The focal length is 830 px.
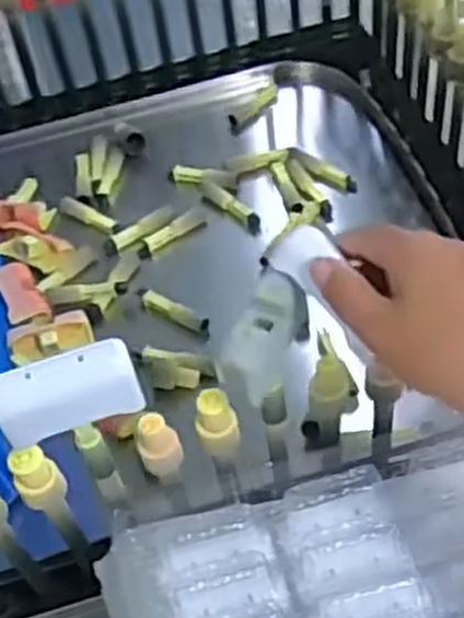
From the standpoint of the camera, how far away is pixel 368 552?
1.641 ft

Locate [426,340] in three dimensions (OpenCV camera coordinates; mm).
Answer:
(90, 15, 383)

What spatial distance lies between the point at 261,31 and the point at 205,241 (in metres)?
0.288

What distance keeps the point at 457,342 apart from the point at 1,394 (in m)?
0.232

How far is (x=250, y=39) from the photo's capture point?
3.394ft

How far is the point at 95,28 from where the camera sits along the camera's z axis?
3.202ft

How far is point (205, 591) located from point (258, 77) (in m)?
0.713

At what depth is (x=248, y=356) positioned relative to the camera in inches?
17.96

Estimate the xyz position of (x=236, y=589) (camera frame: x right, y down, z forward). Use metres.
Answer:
(0.003, 0.171, 0.491)

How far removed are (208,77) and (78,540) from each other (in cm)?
66.9

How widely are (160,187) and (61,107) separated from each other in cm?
14.4

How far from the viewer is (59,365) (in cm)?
44.4

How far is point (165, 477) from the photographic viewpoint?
20.84 inches

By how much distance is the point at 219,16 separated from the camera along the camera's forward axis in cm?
101.0

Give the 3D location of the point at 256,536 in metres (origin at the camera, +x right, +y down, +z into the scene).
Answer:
(0.015, 0.143, 0.508)

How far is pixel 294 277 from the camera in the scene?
1.497ft

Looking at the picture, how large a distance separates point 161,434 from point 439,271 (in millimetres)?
200

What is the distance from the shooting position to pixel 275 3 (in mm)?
1005
